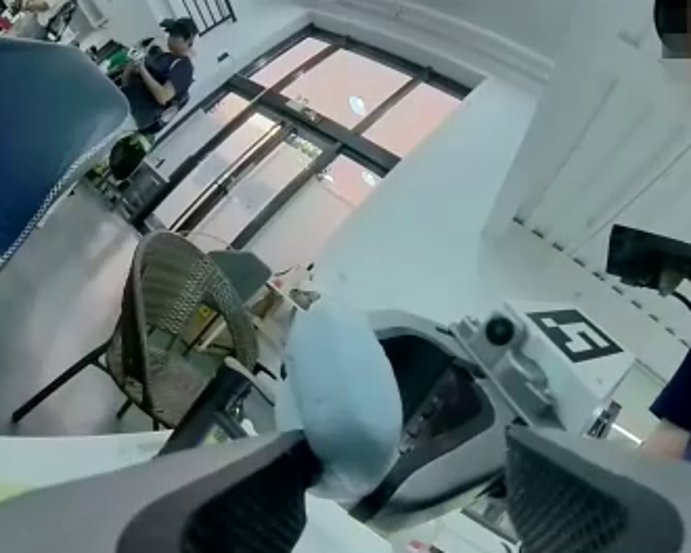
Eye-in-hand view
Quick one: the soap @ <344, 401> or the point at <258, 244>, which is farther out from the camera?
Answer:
point at <258, 244>
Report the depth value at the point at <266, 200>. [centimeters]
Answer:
370.7
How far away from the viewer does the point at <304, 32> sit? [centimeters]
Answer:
469.7
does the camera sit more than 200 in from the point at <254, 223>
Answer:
No
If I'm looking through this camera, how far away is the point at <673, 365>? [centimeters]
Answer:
195.1
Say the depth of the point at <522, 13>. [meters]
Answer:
2.803
